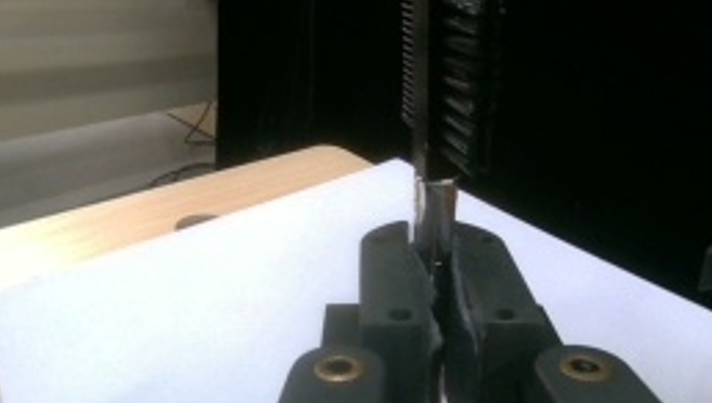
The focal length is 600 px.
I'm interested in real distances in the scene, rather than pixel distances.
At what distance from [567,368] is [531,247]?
19.98 inches

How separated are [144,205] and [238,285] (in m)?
0.164

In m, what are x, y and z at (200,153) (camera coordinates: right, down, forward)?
(-0.546, -0.167, 2.134)

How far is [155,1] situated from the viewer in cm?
165.5

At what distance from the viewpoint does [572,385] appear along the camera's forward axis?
6.6cm

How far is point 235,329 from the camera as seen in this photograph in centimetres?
39.0

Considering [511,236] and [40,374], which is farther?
[511,236]

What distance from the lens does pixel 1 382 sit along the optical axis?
32.2cm

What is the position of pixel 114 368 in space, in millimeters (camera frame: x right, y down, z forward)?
(-139, 97, 343)

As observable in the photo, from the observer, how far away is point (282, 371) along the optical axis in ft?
1.194

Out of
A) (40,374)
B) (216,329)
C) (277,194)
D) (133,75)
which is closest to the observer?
(40,374)

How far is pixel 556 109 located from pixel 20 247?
0.926 meters

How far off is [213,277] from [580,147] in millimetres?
851

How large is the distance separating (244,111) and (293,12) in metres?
0.269

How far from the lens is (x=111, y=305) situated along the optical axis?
392 mm

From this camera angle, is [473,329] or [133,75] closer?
[473,329]

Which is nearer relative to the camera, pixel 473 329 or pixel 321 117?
pixel 473 329

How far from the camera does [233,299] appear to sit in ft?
1.374

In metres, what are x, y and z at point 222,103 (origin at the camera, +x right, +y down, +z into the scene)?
(-0.321, -0.234, 1.466)

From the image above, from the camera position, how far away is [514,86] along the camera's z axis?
3.795 feet

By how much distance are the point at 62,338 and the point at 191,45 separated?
1.580m

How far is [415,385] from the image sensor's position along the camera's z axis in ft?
0.253

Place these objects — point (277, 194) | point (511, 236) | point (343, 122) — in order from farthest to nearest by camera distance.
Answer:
point (343, 122), point (277, 194), point (511, 236)
